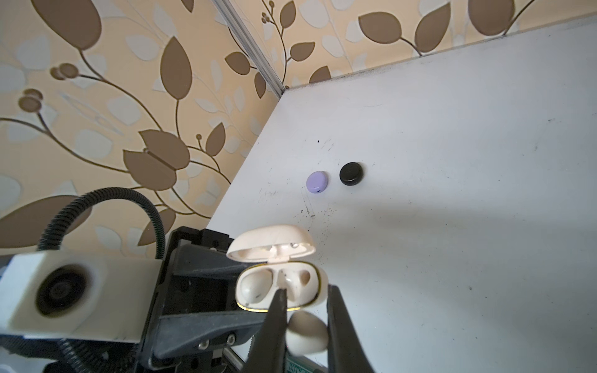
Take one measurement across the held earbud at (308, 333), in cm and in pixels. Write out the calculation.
Actual size ≈ 1.4 cm
Edge pixels: (286, 333), (327, 333)
Size in pixels = 327 - 286 = 41 px
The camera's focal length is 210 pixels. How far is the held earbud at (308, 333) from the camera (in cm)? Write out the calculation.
Depth = focal length · actual size / size in pixels = 210 · 1.4 / 41 = 7.2 cm
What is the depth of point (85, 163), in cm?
46.0
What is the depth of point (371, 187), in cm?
40.6
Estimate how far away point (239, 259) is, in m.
0.130
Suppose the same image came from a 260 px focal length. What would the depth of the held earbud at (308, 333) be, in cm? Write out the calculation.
Depth = focal length · actual size / size in pixels = 260 · 1.4 / 41 = 8.9 cm
